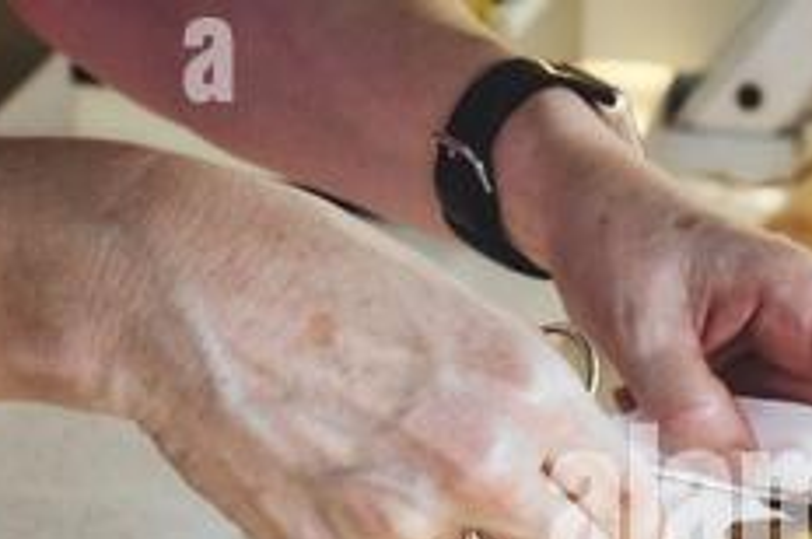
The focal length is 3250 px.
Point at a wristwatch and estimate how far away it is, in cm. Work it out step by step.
Pixel: (481, 138)
Endpoints: (453, 229), (561, 64)
Size in the image = √((561 - 453)² + (229 - 64)²) = 197 px
True size ≈ 6.7 cm
Depth = focal length · true size / size in the image = 3250 · 6.7 / 197 = 110.5 cm
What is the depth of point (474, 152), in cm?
110.9
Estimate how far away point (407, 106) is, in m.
1.124
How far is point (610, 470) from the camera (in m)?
0.958
